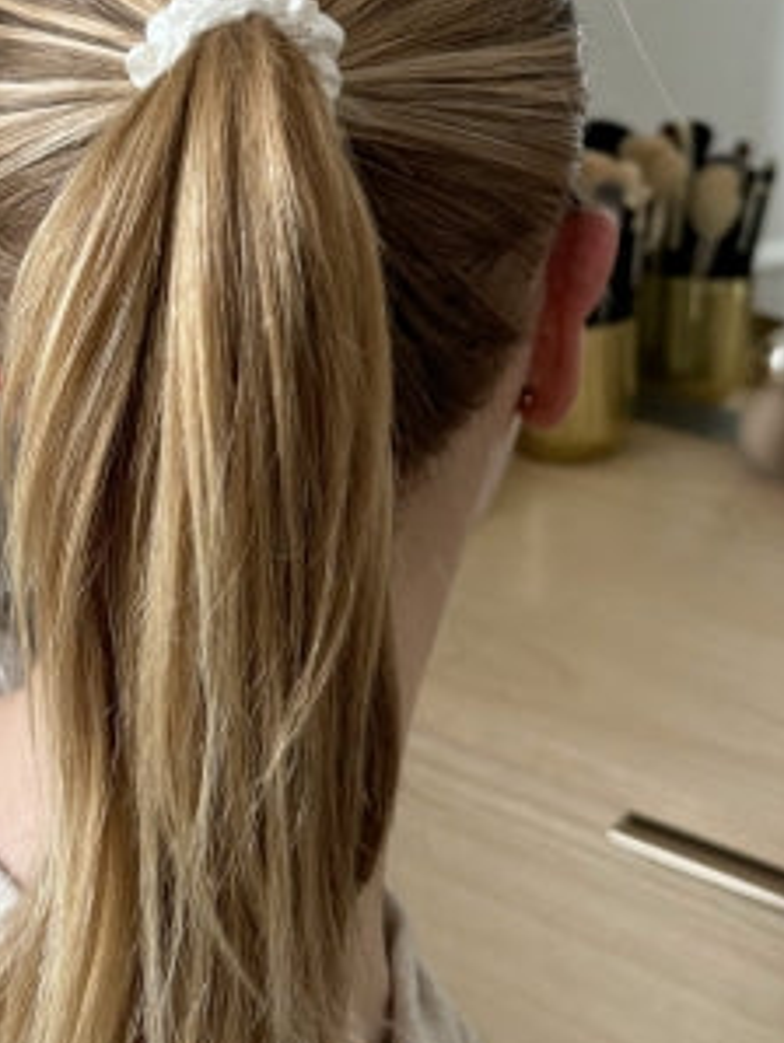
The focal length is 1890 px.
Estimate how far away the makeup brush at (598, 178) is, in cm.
131.3
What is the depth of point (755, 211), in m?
1.372
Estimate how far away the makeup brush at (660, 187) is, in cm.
136.4
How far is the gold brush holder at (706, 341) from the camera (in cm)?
139.2
